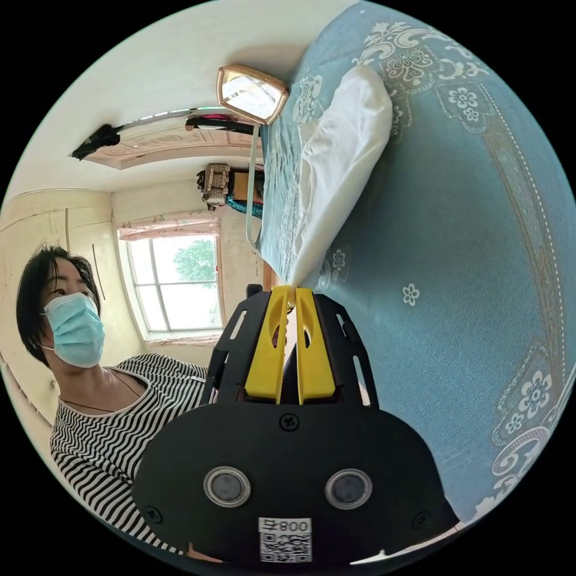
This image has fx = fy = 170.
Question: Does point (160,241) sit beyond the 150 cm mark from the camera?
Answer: yes

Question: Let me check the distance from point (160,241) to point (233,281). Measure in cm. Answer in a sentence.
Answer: Measured in 3D, the distance from point (160,241) to point (233,281) is 181.7 cm.

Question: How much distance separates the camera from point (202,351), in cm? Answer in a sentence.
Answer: The z-distance from the camera to point (202,351) is 371.9 cm.

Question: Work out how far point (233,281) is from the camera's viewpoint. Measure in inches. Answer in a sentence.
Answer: From the viewpoint of this photo, point (233,281) is 135.4 in away.

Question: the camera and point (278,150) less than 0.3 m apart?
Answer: no

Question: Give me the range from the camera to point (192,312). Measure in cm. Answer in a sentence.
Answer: Seen from the camera, point (192,312) lies at a depth of 366.2 cm.

